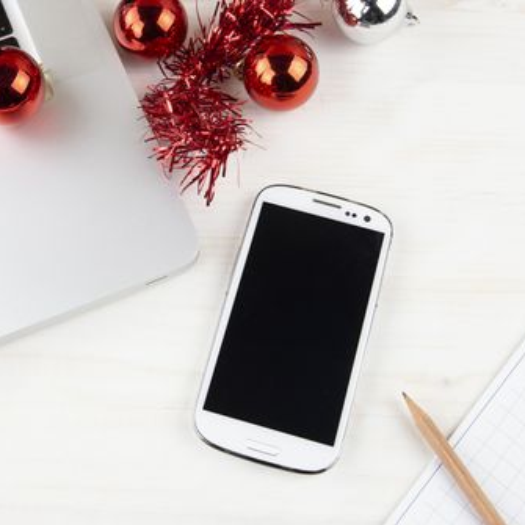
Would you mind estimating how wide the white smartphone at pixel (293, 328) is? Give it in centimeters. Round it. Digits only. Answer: 7
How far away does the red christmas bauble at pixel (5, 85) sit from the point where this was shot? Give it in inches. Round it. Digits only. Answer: 24
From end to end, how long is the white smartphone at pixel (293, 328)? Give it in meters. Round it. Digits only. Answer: 0.14
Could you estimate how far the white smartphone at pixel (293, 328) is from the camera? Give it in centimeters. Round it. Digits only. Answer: 63
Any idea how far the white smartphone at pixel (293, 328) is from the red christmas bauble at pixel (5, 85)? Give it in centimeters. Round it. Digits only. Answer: 19
